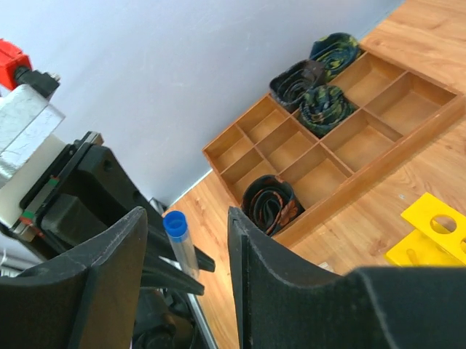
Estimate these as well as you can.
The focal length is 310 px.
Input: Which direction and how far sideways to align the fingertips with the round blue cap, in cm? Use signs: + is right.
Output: -0.7
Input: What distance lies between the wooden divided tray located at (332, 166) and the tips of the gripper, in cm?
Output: 43.4
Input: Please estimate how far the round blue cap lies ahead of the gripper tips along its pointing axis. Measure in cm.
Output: 1.0
